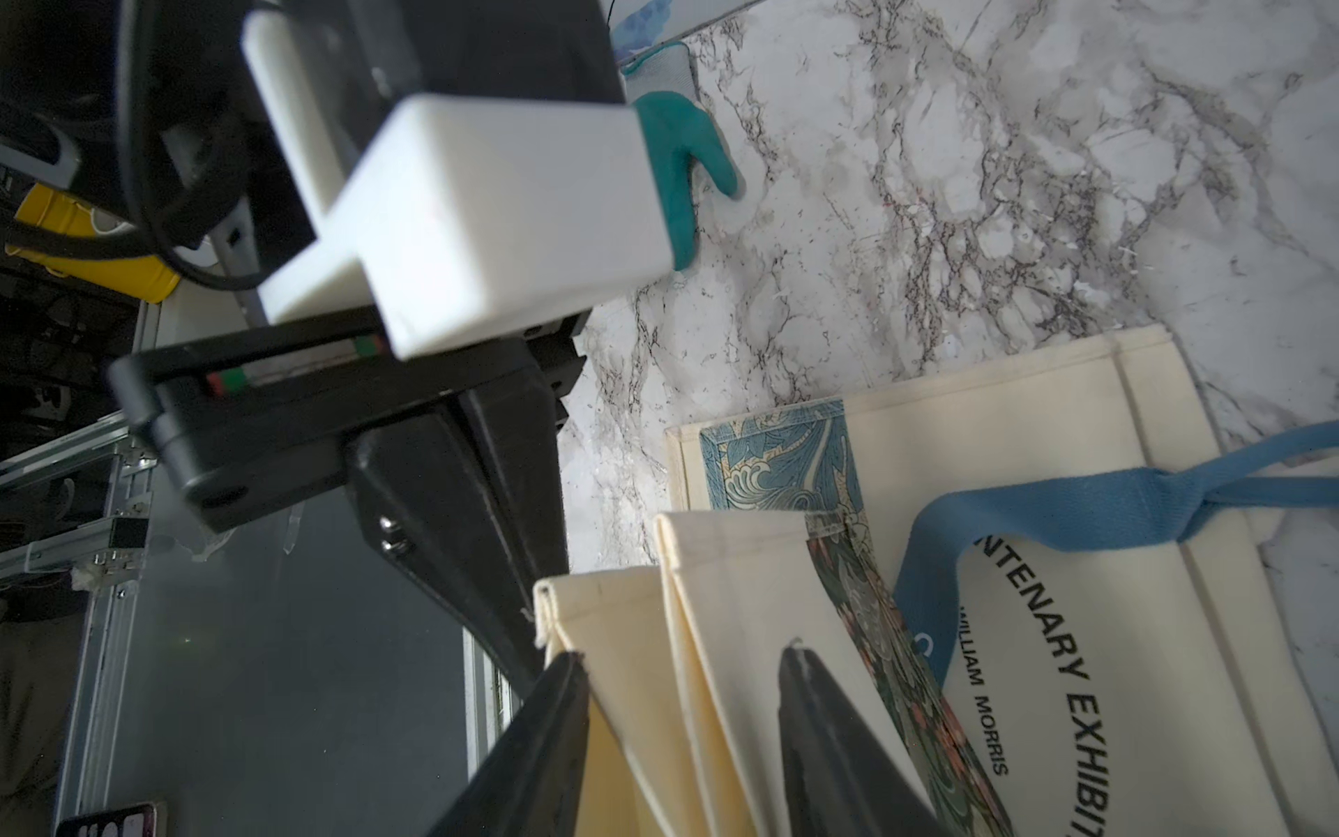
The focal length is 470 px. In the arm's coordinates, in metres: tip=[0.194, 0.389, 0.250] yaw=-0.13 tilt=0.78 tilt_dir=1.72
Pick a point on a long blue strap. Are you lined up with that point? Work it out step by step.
Long blue strap: at (1141, 507)
Spot straight below the gripper: (676, 683)
Gap right in the image ≈ 0.199 m
Gap up in the image ≈ 0.049 m
Image right, in the arm's axes = (cos(yaw), sin(yaw)) = (cos(-0.13), sin(-0.13)) = (0.992, -0.130)
Image up, in the arm's axes = (-sin(yaw), cos(yaw)) = (0.130, 0.992)
Move = gap right × image right + gap up × image up = 0.199 × (0.992, -0.130) + 0.049 × (0.130, 0.992) = (0.204, 0.023) m
New position = tip + move = (0.194, 0.389) + (0.204, 0.023) = (0.398, 0.412) m
Length of the move = √(0.204² + 0.023²) = 0.205 m
Lined up (within 0.02 m)? 0.205 ≥ 0.02, so no
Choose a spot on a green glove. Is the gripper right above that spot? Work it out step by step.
Green glove: at (676, 126)
Spot straight below the gripper: (676, 683)
Gap right in the image ≈ -0.061 m
Gap up in the image ≈ 0.365 m
Image right, in the arm's axes = (cos(yaw), sin(yaw)) = (cos(-0.13), sin(-0.13)) = (0.992, -0.130)
Image up, in the arm's axes = (-sin(yaw), cos(yaw)) = (0.130, 0.992)
Move = gap right × image right + gap up × image up = -0.061 × (0.992, -0.130) + 0.365 × (0.130, 0.992) = (-0.013, 0.370) m
New position = tip + move = (0.194, 0.389) + (-0.013, 0.370) = (0.181, 0.759) m
Length of the move = √((-0.013)² + 0.370²) = 0.370 m
Lined up (within 0.02 m)? 0.370 ≥ 0.02, so no
